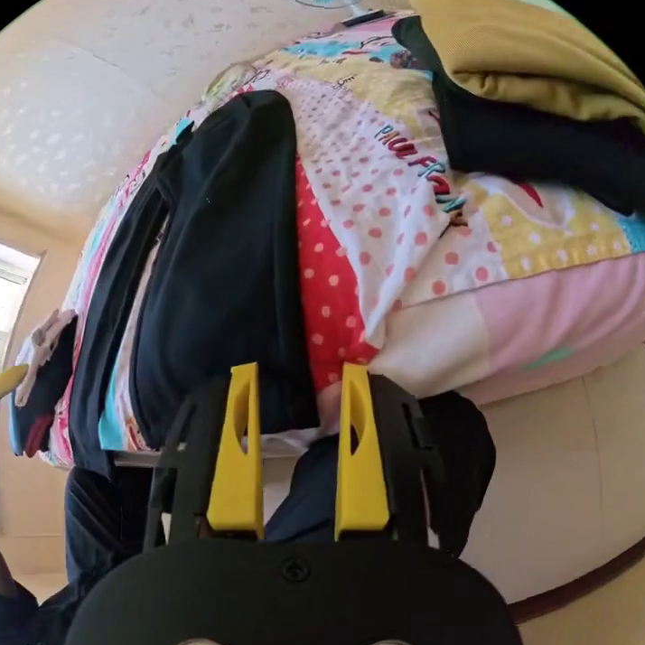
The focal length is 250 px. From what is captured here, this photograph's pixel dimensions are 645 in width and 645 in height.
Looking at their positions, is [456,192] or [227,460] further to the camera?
[456,192]

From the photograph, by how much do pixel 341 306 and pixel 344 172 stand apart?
0.154 m

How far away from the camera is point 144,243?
1.435ft

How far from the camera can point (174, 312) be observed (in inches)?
9.83

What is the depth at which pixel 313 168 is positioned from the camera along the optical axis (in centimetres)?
26.3

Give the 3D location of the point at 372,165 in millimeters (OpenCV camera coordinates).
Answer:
(51, -154, 226)

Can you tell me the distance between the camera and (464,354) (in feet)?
0.533

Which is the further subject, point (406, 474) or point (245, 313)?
point (245, 313)

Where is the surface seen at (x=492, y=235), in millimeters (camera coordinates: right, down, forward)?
(119, -66, 155)

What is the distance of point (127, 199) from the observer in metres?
0.852

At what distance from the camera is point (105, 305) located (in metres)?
0.385

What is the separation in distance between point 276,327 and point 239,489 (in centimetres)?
15.3

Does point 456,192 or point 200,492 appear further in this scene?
point 456,192

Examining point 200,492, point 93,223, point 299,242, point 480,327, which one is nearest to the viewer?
point 200,492

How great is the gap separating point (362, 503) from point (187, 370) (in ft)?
0.727

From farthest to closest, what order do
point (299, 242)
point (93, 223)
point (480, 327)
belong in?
point (93, 223)
point (299, 242)
point (480, 327)

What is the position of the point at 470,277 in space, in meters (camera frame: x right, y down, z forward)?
(0.098, -0.033, 0.155)

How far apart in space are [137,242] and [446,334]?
0.581 metres

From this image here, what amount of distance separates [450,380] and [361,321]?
0.085 m

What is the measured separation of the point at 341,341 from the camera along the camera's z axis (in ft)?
0.586

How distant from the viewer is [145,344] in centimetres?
25.8

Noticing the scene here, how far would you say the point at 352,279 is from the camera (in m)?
0.181

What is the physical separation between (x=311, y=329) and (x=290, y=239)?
8.5 cm
